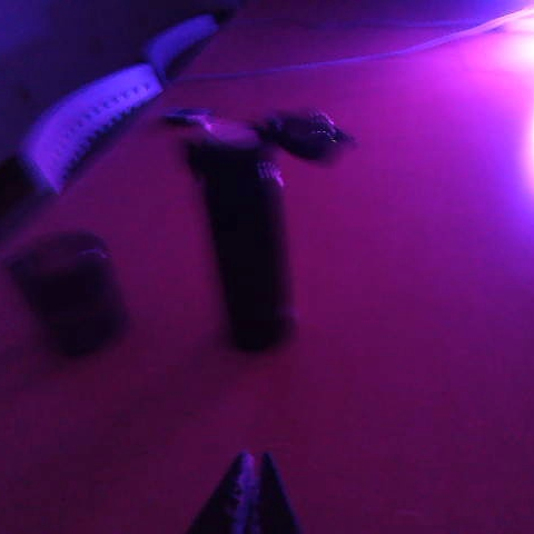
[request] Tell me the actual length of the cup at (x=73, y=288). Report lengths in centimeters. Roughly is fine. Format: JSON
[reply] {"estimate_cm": 11}
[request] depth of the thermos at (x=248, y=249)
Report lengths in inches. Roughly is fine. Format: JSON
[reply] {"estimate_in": 16}
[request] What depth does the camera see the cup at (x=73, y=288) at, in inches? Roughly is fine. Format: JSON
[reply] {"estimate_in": 18}
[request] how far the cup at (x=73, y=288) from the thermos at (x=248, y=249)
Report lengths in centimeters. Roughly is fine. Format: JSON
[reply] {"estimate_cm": 17}
